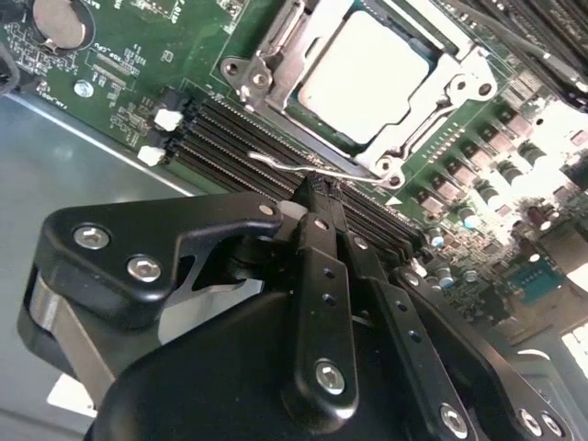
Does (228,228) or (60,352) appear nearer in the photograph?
(60,352)

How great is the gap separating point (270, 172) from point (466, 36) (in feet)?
0.335

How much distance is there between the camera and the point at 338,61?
0.145 m

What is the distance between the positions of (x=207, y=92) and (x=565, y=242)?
0.635 feet

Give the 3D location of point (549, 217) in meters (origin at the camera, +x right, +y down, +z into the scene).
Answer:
(0.134, -0.001, 0.187)

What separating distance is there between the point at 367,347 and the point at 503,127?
13.1 centimetres

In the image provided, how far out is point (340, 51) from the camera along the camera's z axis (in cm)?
14.3

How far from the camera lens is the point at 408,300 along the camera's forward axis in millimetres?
97

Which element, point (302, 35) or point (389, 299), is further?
point (302, 35)

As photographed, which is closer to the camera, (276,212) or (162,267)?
(162,267)

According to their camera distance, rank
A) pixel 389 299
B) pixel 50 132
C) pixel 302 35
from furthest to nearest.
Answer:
pixel 50 132 → pixel 302 35 → pixel 389 299

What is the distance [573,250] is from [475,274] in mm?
50

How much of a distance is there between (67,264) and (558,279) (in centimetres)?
23.6

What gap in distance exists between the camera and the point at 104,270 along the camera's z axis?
65 mm

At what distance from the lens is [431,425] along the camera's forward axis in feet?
0.203

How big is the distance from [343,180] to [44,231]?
14.0cm

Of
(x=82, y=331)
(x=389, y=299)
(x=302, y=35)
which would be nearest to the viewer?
(x=82, y=331)

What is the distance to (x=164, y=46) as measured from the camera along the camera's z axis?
153 mm

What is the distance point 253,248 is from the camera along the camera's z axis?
10.7 centimetres

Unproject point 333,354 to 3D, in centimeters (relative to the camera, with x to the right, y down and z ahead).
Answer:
(0.8, 2.5, 6.7)

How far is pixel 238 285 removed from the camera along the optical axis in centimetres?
11.1

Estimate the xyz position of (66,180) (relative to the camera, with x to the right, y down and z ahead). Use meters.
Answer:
(-0.113, -0.019, 0.181)

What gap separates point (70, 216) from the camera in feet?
0.235
